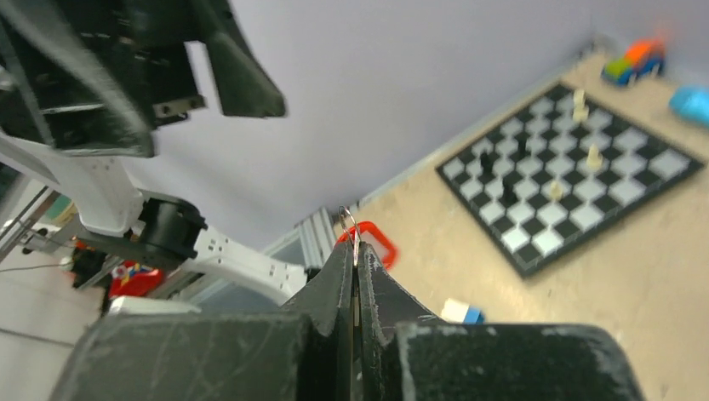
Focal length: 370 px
Pick the farther one: pixel <162, 26> or pixel <630, 122>.
=> Pixel <630, 122>
Report the depth value at pixel <60, 145>.
=> 19.9 centimeters
What is the distance between the camera and pixel <670, 26>?
=> 63.1 centimeters
What's the camera's distance to pixel <92, 165>?
=> 39.5 centimeters
Depth reading at pixel <219, 224>?
=> 90.3 centimeters
How far does pixel <683, 243> lie from the point of view of this shot?
=> 51.1 centimeters
Can you measure pixel <670, 26> to pixel <92, 165>?
=> 90.2 centimeters
